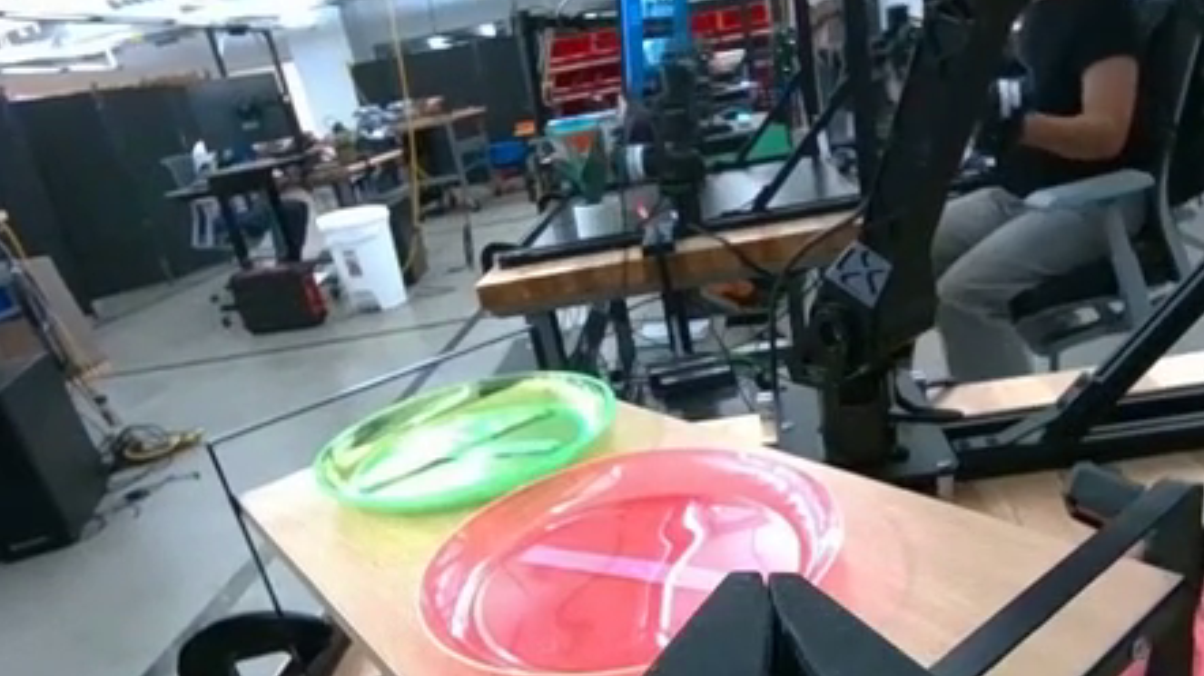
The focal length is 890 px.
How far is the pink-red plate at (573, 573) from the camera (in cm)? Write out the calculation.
Actual size ≈ 15.7 cm
Edge pixels: (445, 647), (800, 469)
Apparent size = √((800 − 445)² + (647 − 469)²) = 397 px
Depth = focal length × actual size / apparent size = 890 × 15.7 / 397 = 35.2 cm
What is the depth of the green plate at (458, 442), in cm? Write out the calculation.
Actual size ≈ 15.4 cm
Edge pixels: (317, 474), (611, 415)
Apparent size = √((611 − 317)² + (474 − 415)²) = 300 px
Depth = focal length × actual size / apparent size = 890 × 15.4 / 300 = 45.7 cm
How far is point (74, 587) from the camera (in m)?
2.628
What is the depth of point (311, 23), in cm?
465.0
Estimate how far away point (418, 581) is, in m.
0.353
